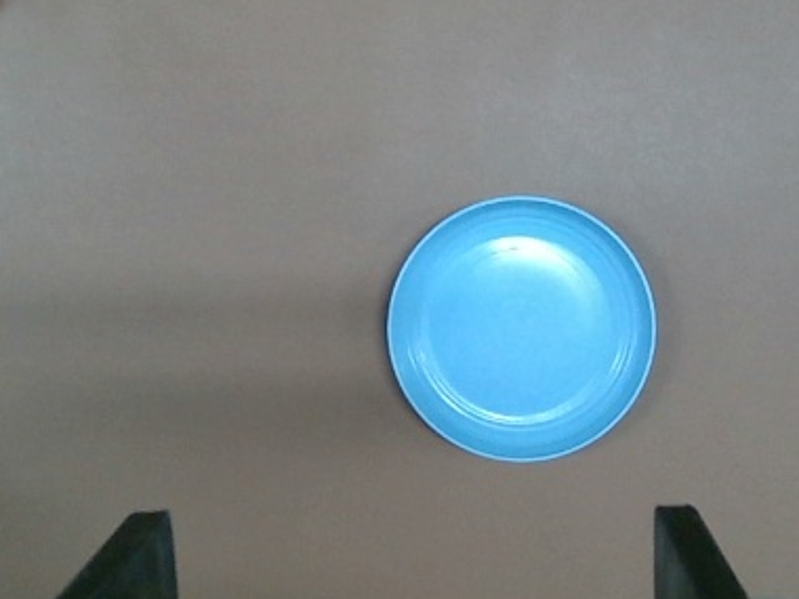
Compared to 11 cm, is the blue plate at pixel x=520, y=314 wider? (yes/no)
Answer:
yes
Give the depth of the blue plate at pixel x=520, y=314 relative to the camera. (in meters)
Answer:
The range from the camera to the blue plate at pixel x=520, y=314 is 0.62 m.
